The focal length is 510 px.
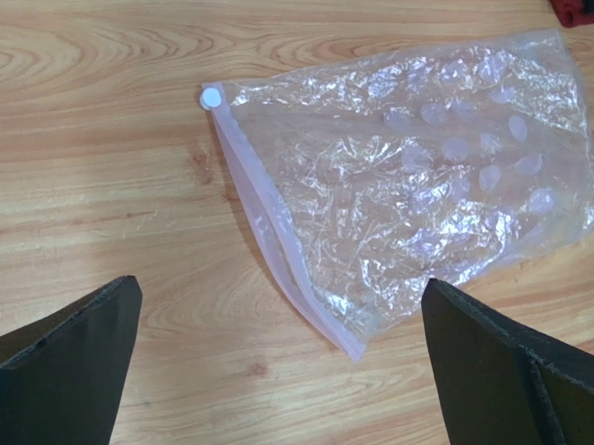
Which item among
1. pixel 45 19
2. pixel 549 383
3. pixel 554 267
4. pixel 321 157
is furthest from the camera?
pixel 554 267

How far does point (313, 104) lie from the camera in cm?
43.5

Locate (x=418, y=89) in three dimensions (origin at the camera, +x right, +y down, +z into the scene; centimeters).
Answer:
(11.3, -12.3, 47.4)

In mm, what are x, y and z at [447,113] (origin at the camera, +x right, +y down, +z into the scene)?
(142, -103, 483)

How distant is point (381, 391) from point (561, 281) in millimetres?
229

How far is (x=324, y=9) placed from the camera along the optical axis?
1.460 feet

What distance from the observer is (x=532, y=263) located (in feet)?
1.67

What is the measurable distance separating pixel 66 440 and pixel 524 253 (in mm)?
490

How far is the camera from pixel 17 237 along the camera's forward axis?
353 mm

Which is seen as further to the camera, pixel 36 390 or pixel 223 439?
pixel 223 439

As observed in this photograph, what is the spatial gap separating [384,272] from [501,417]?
14.09 inches

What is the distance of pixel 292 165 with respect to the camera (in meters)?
0.43

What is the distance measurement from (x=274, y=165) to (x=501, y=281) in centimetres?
25.3

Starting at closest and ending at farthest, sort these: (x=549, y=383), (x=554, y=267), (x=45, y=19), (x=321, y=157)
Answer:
(x=549, y=383)
(x=45, y=19)
(x=321, y=157)
(x=554, y=267)

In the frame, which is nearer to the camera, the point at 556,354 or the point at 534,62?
the point at 556,354

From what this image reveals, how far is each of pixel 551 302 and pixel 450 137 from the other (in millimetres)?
199

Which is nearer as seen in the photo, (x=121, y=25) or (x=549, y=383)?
(x=549, y=383)

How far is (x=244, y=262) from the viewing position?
16.08 inches

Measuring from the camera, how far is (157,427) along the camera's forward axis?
37.9 cm

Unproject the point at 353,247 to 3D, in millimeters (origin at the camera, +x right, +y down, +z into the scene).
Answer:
(48, 21, 442)

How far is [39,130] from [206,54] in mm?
141

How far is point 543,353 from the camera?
0.297 feet

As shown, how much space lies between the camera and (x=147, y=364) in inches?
14.92
